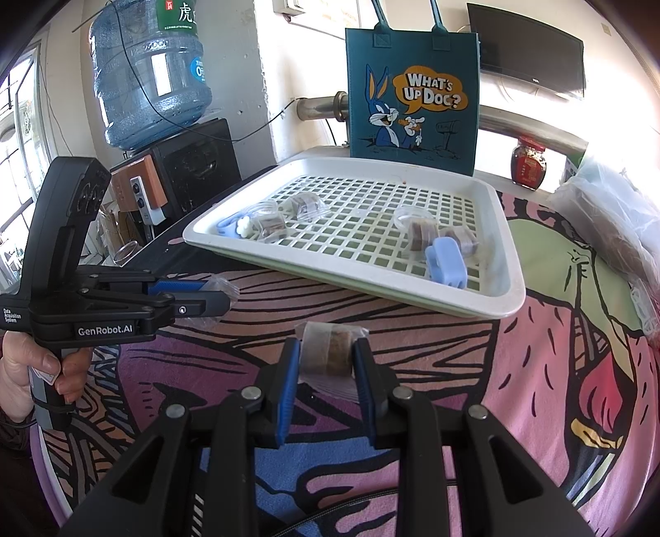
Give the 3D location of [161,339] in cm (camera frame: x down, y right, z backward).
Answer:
(5.1, -13.9, -17.6)

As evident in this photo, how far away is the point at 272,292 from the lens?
20.9 centimetres

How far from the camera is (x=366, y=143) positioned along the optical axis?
0.460 metres

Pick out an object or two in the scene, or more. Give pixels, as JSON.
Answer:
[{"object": "water bottle", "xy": [149, 70]}]

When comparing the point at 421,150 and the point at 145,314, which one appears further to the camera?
the point at 421,150

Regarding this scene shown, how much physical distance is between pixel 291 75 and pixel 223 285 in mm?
582

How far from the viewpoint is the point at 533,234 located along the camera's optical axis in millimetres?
241

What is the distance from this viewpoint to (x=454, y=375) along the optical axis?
0.452ft

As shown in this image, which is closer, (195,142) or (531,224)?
(531,224)

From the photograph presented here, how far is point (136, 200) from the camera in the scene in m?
0.383

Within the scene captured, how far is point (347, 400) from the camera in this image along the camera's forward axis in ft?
0.438

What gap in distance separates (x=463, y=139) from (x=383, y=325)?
401 millimetres

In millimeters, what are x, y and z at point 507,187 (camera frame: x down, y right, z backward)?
(-175, 348, -372)

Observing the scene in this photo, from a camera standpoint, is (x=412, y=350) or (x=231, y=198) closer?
(x=412, y=350)

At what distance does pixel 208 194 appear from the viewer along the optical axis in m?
0.480

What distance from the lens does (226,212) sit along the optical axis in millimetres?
283

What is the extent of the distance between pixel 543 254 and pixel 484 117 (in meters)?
0.366

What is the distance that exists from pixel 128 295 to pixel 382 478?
6.98 inches
